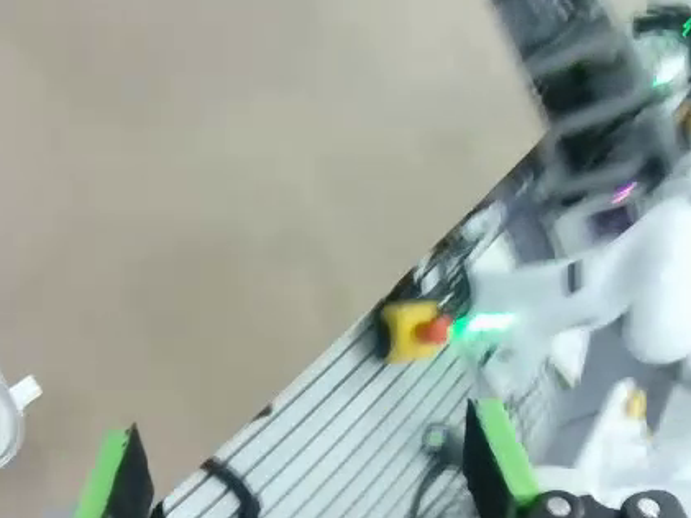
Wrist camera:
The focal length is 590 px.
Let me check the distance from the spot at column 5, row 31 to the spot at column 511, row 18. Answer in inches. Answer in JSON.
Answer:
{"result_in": 128.1}
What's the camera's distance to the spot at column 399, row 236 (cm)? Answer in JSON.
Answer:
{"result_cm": 71.1}
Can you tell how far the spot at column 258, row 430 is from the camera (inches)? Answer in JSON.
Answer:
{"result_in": 27.5}
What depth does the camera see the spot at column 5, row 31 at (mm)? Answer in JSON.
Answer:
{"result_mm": 427}
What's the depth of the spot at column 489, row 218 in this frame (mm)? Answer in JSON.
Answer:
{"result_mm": 1061}
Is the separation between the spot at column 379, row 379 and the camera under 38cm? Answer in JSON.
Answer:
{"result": false}
